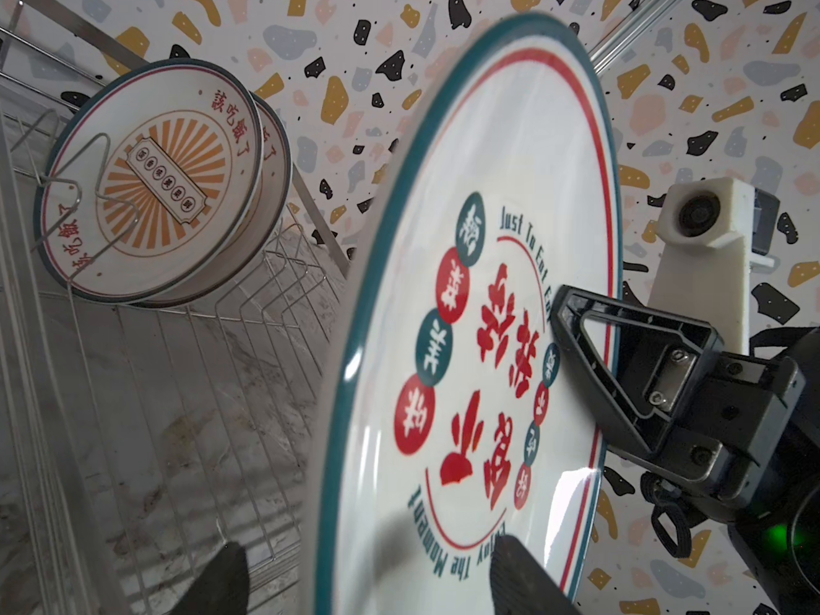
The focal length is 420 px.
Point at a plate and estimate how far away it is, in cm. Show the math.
Position in the image: (172, 124)
Endpoints: (59, 282), (238, 82)
Size in the image = √((238 − 59)² + (282 − 82)²) = 268 px
Actual size ≈ 17.1 cm
Distance = focal length × actual size ÷ size in the image = 420 × 17.1 ÷ 268 = 26.8 cm
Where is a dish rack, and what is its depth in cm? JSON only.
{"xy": [159, 405], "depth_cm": 30.6}
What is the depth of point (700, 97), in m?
0.64
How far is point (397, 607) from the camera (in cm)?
9.2
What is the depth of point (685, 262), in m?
0.22
